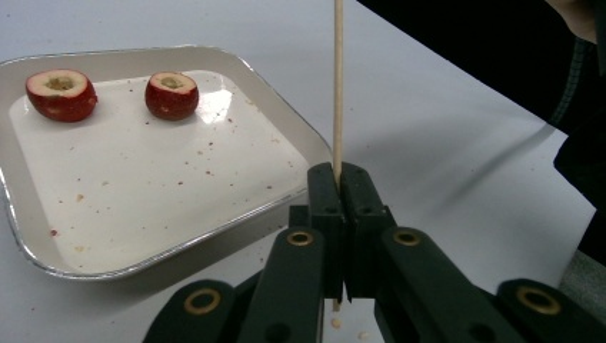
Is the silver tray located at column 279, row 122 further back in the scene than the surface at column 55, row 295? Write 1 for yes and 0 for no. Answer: 1
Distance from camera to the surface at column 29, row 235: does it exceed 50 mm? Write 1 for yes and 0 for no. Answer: 1
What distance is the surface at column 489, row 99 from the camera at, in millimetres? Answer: 380 mm.
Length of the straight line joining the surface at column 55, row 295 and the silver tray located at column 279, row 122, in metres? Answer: 0.149 m.
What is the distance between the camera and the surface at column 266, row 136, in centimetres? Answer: 20.7 cm.
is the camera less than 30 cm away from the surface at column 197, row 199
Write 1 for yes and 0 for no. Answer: 1
